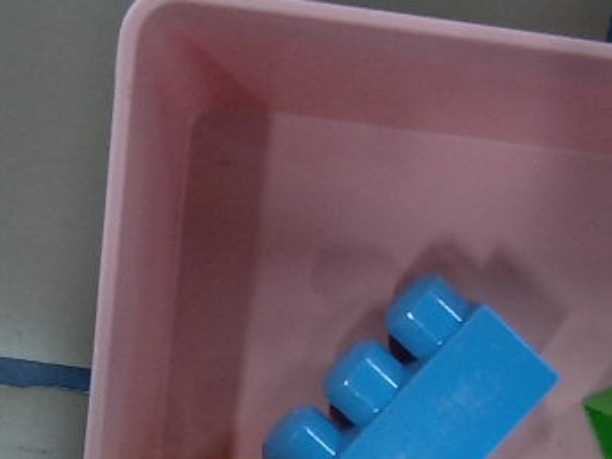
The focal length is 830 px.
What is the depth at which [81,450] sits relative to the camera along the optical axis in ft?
0.991

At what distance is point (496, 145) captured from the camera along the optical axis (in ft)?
1.021

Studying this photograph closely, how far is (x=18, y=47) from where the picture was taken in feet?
0.989

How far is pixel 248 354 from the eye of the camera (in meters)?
0.303

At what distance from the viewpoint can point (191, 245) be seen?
11.88 inches

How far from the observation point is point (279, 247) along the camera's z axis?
11.98 inches

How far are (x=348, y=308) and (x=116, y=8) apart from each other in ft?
0.445

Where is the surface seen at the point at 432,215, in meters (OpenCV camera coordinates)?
(0.047, -0.005, 0.309)

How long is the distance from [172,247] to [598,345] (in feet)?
0.544

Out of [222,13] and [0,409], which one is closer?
[222,13]

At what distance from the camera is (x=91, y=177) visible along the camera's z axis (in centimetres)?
30.3

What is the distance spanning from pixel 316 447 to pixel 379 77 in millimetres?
123

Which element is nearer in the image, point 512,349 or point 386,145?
point 512,349

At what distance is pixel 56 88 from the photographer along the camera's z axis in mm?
302

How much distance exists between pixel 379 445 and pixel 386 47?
13.2 cm

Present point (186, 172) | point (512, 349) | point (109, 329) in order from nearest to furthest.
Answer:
1. point (109, 329)
2. point (512, 349)
3. point (186, 172)

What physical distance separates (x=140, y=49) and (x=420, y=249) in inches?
5.59

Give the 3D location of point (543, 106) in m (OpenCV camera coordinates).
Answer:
(0.073, -0.038, 0.259)

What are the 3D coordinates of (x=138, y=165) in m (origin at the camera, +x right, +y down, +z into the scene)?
(-0.043, -0.016, 0.214)

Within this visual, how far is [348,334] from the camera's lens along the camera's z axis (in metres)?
0.306

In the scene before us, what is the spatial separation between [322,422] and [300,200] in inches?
3.18

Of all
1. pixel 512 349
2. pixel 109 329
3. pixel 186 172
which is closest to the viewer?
pixel 109 329

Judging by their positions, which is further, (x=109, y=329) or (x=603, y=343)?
(x=603, y=343)
